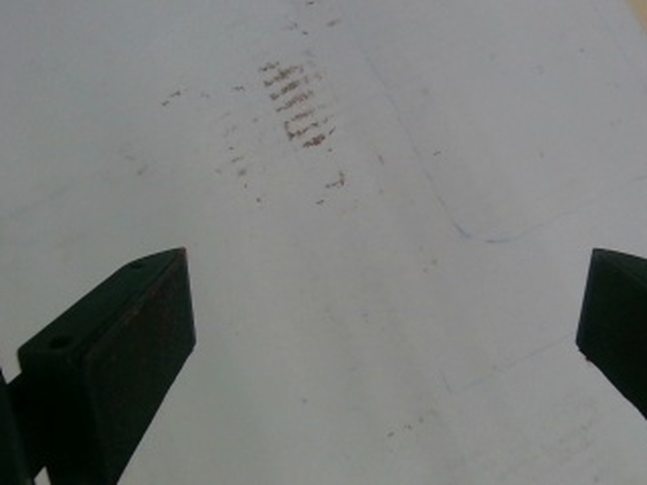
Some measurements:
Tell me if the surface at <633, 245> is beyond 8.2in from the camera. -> Yes
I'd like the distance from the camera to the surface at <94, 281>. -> It's about 11.5in away.
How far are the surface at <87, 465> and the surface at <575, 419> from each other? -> ~11.5in
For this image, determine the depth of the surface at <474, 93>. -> It's 12.3in away.
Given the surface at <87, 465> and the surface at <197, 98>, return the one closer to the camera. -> Going with the surface at <87, 465>.
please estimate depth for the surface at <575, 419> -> I'd say 10.5in.
